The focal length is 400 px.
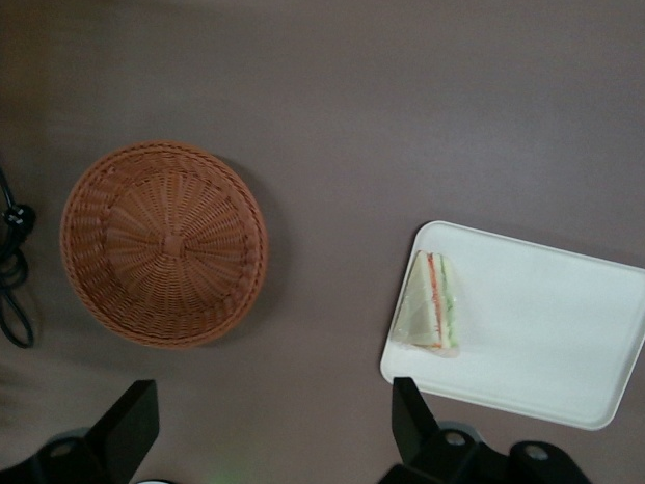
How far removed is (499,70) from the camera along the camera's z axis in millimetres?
563

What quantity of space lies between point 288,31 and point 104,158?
12.12 inches

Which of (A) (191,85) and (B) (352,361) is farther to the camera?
(B) (352,361)

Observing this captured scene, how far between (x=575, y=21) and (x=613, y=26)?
0.050 meters

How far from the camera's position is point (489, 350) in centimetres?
61.6

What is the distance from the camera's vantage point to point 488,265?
0.599 meters

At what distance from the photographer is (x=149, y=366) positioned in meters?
0.647

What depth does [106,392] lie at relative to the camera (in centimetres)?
65.8

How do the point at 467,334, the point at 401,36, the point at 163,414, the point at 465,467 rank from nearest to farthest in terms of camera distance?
the point at 465,467 → the point at 401,36 → the point at 467,334 → the point at 163,414

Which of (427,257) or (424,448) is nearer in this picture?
(424,448)

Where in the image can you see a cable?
(7,266)

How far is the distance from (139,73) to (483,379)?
693mm

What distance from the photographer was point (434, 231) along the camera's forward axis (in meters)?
0.595

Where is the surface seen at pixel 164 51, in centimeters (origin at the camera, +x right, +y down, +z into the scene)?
(-22.6, -27.2, 58.1)

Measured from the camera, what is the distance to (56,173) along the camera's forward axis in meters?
0.611

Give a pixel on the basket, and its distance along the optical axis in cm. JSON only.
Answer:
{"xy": [163, 244], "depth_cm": 60.6}

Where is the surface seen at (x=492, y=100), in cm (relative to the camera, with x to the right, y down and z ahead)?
(24.1, -20.0, 56.8)

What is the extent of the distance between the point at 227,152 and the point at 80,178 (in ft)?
0.664

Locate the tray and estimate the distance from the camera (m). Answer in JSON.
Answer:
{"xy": [553, 340], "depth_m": 0.609}

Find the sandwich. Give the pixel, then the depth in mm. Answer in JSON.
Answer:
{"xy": [433, 303], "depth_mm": 607}

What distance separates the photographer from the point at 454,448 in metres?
0.100
